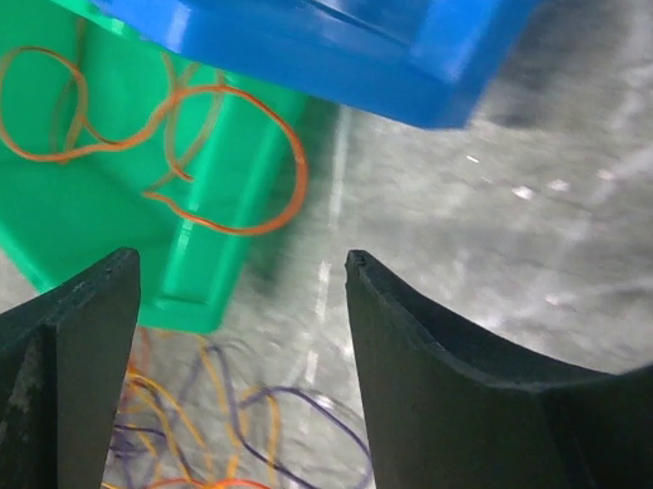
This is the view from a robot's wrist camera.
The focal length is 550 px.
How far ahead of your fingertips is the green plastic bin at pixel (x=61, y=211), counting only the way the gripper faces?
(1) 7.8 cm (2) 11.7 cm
(1)
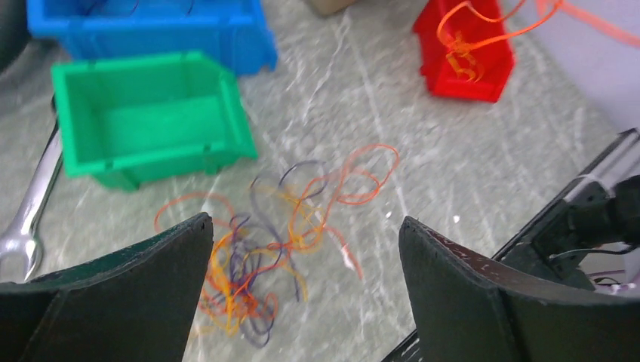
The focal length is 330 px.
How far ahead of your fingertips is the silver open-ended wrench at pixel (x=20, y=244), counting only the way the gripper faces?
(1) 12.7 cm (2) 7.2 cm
(2)
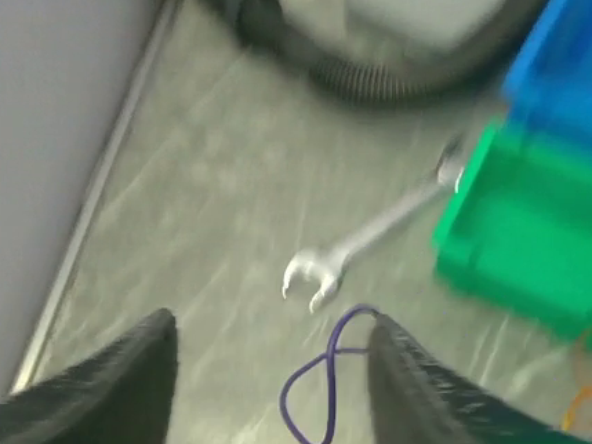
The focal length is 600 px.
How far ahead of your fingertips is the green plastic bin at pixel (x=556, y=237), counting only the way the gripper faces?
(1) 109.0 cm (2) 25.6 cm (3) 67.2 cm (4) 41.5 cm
(2)
